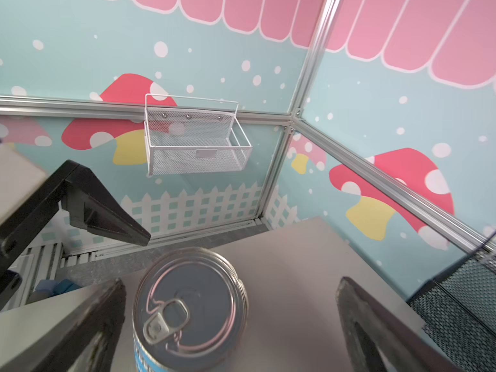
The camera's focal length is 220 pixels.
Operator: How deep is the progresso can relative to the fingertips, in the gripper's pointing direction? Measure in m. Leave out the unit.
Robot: 0.043
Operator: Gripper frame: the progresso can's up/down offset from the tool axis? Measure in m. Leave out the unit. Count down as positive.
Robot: 0.069
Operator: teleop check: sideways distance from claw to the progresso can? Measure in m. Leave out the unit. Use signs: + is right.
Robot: -0.028
